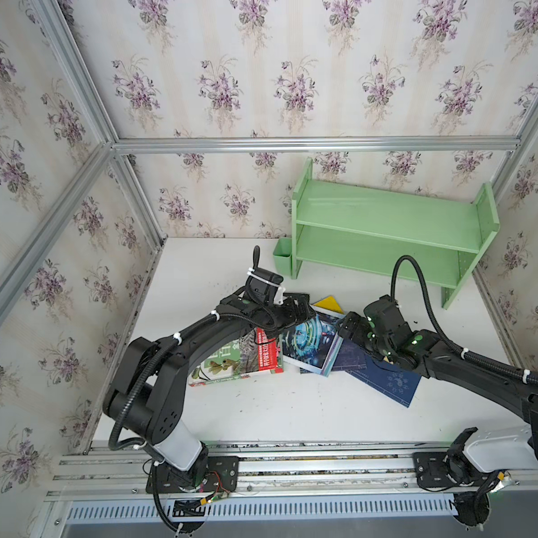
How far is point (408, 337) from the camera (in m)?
0.67
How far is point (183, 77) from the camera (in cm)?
89.4
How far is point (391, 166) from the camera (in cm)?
109.2
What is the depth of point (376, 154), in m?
1.06
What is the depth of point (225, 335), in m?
0.58
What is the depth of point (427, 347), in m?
0.60
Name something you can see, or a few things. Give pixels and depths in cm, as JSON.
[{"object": "aluminium frame horizontal bar", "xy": [249, 145], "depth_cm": 101.1}]
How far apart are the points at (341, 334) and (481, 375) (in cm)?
32.7
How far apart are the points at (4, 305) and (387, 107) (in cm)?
100.9
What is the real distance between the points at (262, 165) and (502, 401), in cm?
92.2
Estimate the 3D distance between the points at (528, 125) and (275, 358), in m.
0.97
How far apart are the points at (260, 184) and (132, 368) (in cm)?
80.4
